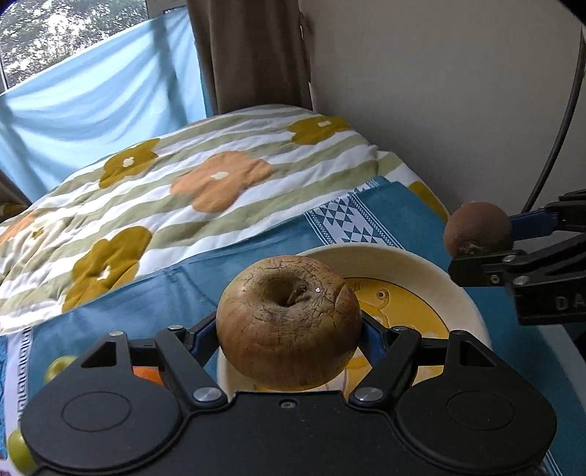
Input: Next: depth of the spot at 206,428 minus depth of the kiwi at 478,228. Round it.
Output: Approximately -3 in
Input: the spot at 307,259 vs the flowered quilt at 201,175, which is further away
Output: The flowered quilt at 201,175
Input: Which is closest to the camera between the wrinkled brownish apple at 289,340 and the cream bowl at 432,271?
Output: The wrinkled brownish apple
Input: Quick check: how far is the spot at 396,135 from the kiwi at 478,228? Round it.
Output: Approximately 35 in
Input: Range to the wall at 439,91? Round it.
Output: Approximately 24 in
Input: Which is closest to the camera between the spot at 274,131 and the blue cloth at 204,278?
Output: The blue cloth at 204,278
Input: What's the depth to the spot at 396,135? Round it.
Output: Approximately 34 in
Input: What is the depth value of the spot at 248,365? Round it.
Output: Approximately 4 in
